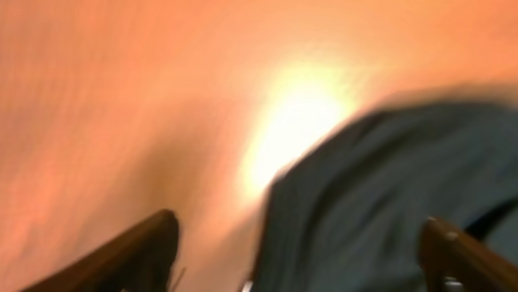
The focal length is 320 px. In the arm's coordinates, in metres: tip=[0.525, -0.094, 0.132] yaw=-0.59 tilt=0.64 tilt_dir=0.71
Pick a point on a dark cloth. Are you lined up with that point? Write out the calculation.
Dark cloth: at (447, 160)
Going straight down, the gripper lands at: (262, 191)
Offset right in the picture ≈ 0.146 m
Offset up in the picture ≈ 0.023 m
Picture right, in the arm's axes = (cos(yaw), sin(yaw)) = (cos(-0.59), sin(-0.59)) = (0.831, -0.556)
Picture up, in the arm's axes = (-sin(yaw), cos(yaw)) = (0.556, 0.831)
Move = offset right · picture right + offset up · picture up = 0.146 · (0.831, -0.556) + 0.023 · (0.556, 0.831) = (0.134, -0.062) m
New position = tip + move = (0.525, -0.094) + (0.134, -0.062) = (0.659, -0.156) m
Length of the move = √(0.134² + (-0.062)²) = 0.148 m
Lined up (within 0.02 m)? 0.148 ≥ 0.02, so no
